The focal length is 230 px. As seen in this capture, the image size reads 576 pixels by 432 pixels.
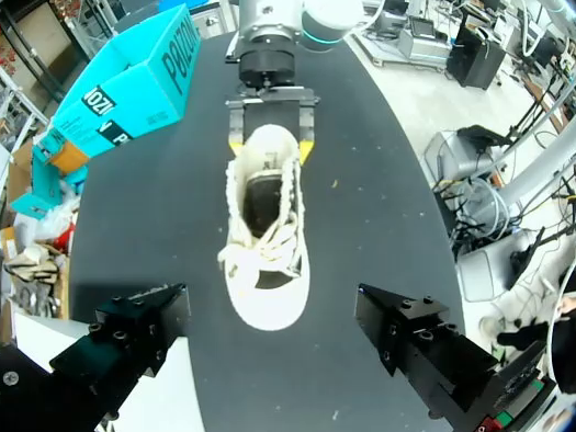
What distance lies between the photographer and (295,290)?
234 mm

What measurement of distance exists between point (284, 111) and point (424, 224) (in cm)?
29.7

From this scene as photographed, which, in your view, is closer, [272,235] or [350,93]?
[272,235]

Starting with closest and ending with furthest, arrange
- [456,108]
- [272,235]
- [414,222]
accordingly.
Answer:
[272,235] → [414,222] → [456,108]

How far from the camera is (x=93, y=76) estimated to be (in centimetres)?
37.7

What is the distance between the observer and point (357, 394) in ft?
0.726

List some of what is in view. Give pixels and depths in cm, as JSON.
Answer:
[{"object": "shoebox", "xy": [133, 80], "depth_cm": 27.9}, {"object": "shoe", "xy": [266, 235], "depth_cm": 21.9}]

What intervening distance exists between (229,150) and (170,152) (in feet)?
0.393

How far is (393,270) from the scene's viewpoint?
0.908 feet

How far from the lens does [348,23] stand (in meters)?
0.275

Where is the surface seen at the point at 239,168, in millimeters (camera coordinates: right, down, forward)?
(-53, -53, 249)

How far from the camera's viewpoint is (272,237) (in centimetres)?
21.9

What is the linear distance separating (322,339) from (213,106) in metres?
0.442

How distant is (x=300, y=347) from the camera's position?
0.253m

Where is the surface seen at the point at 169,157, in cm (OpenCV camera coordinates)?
(-21.3, -10.6, 37.2)

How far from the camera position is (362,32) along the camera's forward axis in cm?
160.9

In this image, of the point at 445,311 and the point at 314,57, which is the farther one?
the point at 314,57

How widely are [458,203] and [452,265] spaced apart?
811mm
